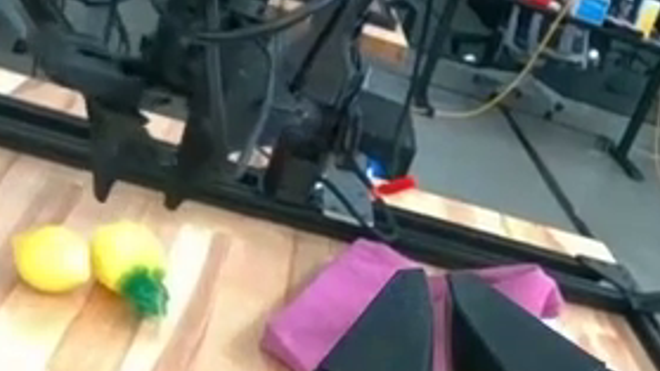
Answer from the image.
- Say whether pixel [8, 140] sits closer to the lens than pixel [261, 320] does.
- no
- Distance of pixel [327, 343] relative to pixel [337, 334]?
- I get 1.4 cm.
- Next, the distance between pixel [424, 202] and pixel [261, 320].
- Straight line: 33.4 cm.
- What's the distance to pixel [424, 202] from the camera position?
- Roughly 89.5 cm from the viewpoint.
